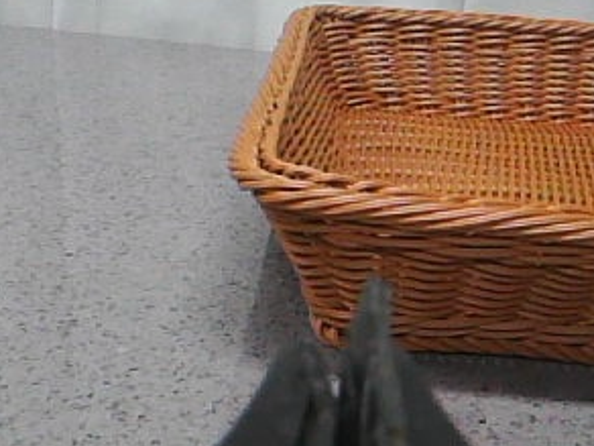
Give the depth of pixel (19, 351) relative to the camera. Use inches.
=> 12.9
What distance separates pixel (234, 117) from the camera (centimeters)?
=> 59.7
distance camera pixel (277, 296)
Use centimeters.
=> 37.3
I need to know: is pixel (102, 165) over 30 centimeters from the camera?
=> yes
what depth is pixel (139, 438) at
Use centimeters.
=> 28.6
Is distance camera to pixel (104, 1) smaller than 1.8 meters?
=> yes
